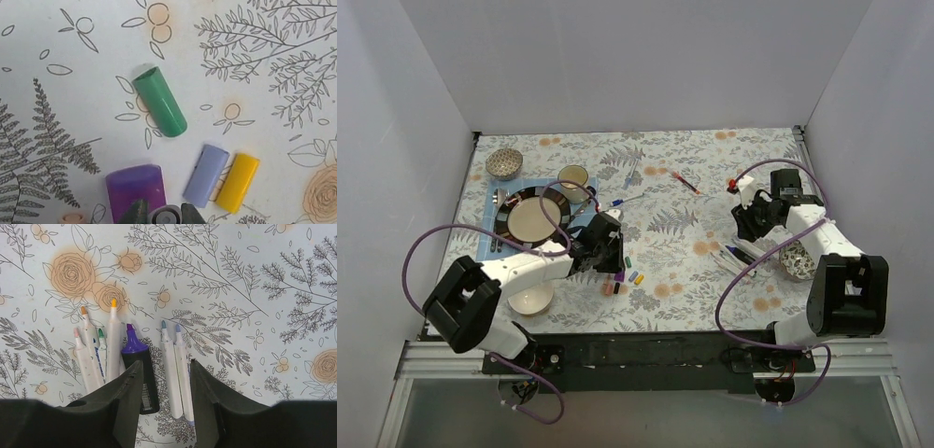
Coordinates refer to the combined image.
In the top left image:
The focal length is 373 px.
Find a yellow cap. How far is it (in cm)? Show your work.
Position in the image: (236, 181)
Endpoints: (224, 209), (249, 156)
Size in the image = √((249 − 224)² + (209 − 156)²) = 59 px
Physical size ≈ 3.0 cm
Depth = focal length × physical size ÷ size in the image = 373 × 3.0 ÷ 59 = 19.0 cm
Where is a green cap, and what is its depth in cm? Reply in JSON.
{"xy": [159, 101], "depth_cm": 16.2}
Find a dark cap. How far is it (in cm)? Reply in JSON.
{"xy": [165, 218], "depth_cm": 12.3}
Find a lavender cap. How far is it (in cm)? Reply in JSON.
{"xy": [205, 175], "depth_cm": 18.5}
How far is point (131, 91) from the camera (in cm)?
16.5
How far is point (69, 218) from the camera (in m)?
0.173
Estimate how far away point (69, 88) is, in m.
0.156
